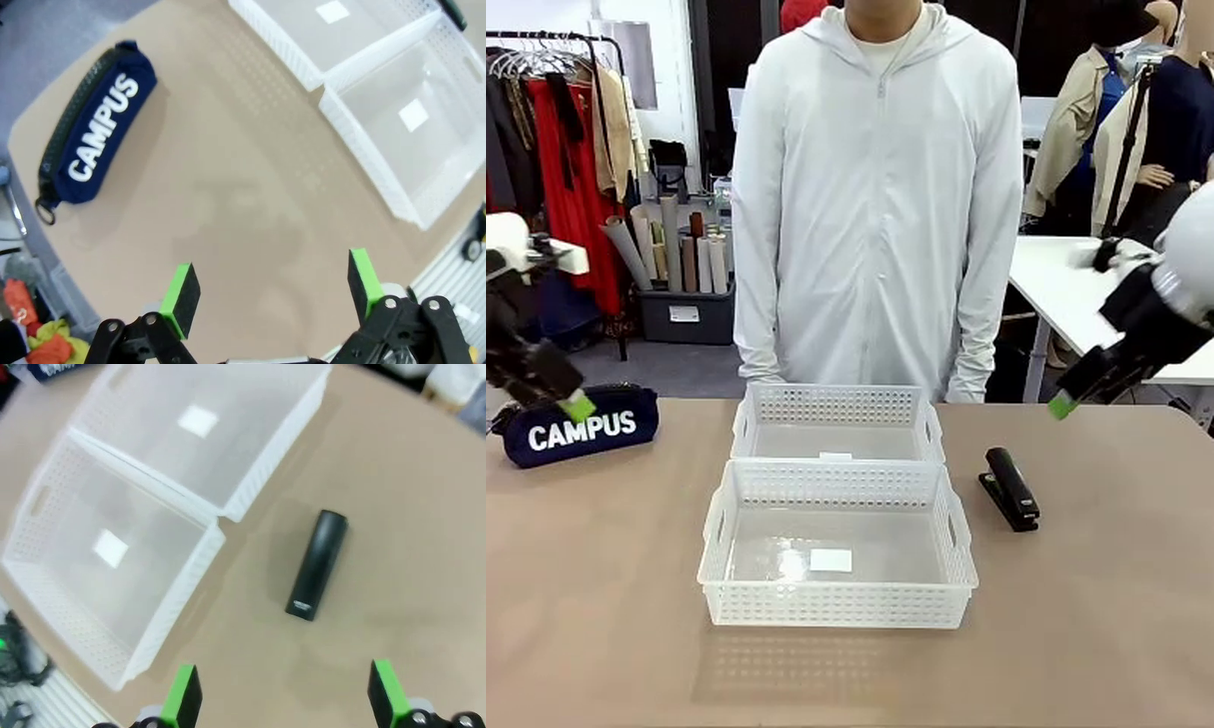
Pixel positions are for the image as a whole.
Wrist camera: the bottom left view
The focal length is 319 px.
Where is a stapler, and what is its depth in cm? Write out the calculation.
Location: (317, 565)
Opposite edges: (299, 617), (336, 513)
Size in the image = sqrt((336 - 299)^2 + (617 - 513)^2) = 110 px
Real size ≈ 11.0 cm
Distance from the camera = focal length * real size / size in the image = 319 * 11.0 / 110 = 31.9 cm
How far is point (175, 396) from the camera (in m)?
0.40
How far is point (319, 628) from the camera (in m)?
0.35
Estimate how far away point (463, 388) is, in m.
0.38
